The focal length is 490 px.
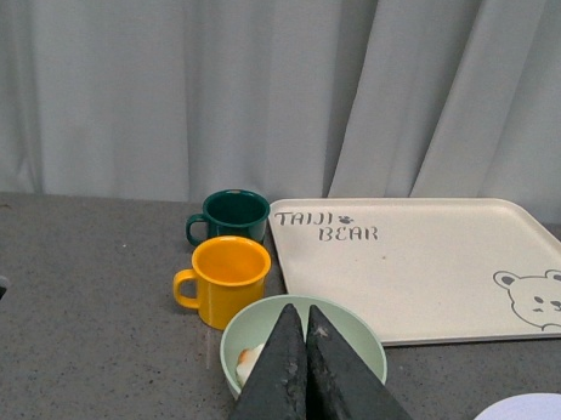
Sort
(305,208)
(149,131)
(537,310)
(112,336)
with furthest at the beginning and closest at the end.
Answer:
(305,208) → (149,131) → (537,310) → (112,336)

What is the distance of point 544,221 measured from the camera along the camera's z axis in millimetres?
741

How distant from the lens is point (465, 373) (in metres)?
0.468

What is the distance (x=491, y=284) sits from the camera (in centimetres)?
58.6

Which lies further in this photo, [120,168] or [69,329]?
[120,168]

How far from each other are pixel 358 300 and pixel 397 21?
1.042 ft

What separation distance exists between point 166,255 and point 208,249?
0.114m

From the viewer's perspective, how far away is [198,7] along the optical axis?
22.31 inches

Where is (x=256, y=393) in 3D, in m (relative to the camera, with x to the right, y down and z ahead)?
(-0.004, 0.027, 0.071)

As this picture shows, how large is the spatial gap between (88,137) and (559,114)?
2.021ft

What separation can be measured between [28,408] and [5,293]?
167mm

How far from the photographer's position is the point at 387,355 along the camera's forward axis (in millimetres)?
478

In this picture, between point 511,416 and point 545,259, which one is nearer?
point 511,416

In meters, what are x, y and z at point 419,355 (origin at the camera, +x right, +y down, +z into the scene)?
(0.137, 0.144, 0.482)

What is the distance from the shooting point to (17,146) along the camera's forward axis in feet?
2.115

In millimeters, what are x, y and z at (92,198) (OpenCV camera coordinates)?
(-270, -17, 682)

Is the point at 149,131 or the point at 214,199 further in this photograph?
the point at 149,131

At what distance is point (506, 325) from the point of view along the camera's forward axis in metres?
0.525

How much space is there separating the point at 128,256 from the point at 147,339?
0.142m

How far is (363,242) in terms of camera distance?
2.076 ft

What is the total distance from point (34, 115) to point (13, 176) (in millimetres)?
98

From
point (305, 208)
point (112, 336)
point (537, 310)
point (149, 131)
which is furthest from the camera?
point (305, 208)

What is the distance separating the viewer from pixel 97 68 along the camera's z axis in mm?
585
